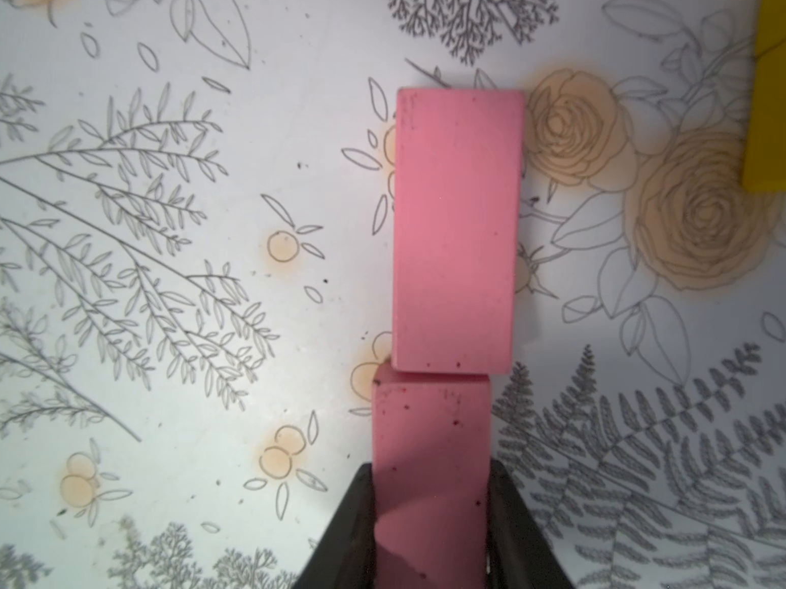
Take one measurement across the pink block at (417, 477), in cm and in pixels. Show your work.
Real span: about 2.8 cm
Edges: (373, 477), (489, 477)
Apparent span = 489 - 373 = 116 px
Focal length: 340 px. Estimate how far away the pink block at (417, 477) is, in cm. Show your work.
Depth = focal length * real span / apparent span = 340 * 2.8 / 116 = 8.2 cm
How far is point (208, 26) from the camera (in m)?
0.09
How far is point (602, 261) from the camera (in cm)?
9.3
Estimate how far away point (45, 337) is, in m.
0.10
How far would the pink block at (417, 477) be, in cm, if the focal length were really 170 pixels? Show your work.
Depth = focal length * real span / apparent span = 170 * 2.8 / 116 = 4.1 cm
